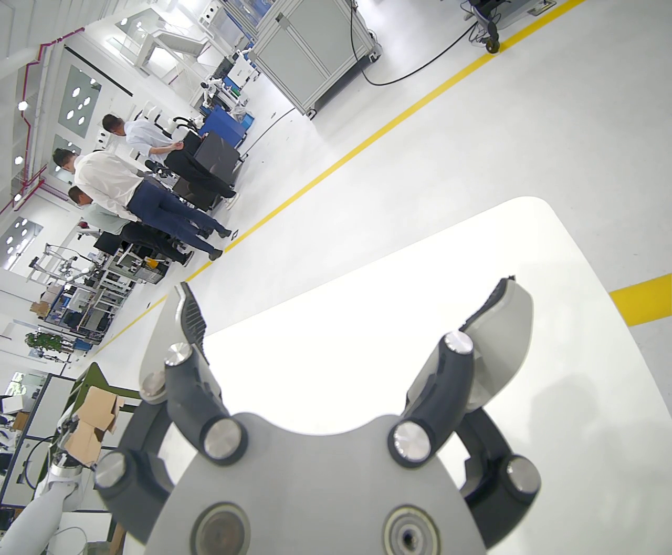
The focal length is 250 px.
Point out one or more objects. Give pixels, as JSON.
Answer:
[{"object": "carton", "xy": [95, 415]}]

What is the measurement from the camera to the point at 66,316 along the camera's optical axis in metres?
3.925

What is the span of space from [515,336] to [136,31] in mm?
8516

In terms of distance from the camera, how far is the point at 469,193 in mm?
1058

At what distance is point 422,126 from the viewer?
4.872 ft

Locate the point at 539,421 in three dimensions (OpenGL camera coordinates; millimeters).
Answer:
(176, -131, -197)

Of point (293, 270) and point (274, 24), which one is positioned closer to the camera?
point (293, 270)

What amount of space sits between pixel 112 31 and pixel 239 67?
312.1 centimetres

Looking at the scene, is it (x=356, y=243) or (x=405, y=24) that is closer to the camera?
(x=356, y=243)

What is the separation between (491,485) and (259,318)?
553 mm

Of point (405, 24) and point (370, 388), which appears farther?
point (405, 24)

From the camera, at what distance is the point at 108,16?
462.3 centimetres

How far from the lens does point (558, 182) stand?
82.2 centimetres

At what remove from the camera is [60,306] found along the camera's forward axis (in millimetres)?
3876

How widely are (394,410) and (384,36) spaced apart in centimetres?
366.7

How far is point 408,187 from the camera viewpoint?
4.390 ft

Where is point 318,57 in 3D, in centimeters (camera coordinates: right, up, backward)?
(-13.3, 201.0, -230.2)

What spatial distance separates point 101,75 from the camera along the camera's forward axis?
489.2 centimetres
